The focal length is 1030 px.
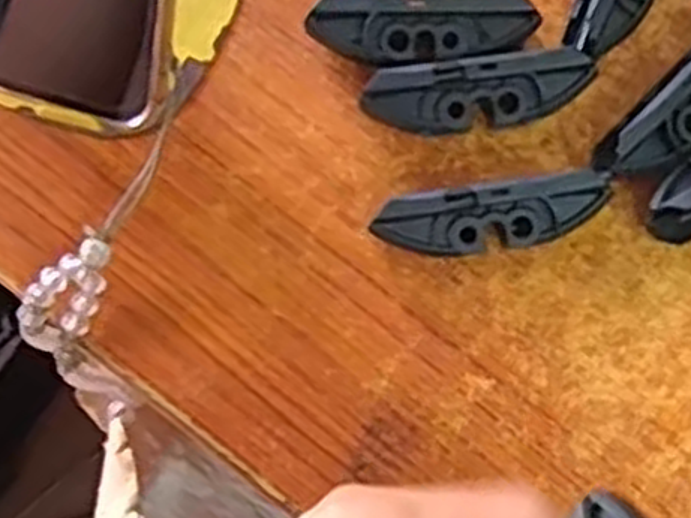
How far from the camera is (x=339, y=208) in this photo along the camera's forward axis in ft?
1.08

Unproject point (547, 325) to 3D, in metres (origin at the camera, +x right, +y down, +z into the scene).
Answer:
(0.063, 0.021, 0.316)

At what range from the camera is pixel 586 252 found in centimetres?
32.2

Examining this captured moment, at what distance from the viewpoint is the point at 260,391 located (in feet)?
1.03

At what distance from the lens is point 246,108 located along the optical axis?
13.46 inches

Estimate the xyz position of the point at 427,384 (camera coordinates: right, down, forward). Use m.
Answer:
(0.025, 0.038, 0.312)

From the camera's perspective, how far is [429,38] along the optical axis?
32.8 centimetres

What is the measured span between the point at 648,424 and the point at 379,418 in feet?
0.27

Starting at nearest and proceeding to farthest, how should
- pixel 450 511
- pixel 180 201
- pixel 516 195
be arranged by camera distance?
pixel 450 511 < pixel 516 195 < pixel 180 201

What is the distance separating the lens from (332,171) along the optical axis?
1.092 ft

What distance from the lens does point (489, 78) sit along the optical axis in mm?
318

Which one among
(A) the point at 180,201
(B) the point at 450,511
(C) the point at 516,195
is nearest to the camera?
(B) the point at 450,511

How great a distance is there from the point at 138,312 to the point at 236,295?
0.03 m

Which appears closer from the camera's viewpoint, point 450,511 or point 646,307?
point 450,511

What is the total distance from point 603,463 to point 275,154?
0.463 ft

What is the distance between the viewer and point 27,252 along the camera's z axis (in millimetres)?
331

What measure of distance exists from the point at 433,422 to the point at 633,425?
0.06 metres

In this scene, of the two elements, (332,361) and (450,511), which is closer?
(450,511)

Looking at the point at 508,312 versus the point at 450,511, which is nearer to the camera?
the point at 450,511

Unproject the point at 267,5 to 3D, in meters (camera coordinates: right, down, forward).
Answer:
(-0.025, -0.083, 0.353)

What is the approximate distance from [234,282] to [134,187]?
41 mm

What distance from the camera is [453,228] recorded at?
0.31 m
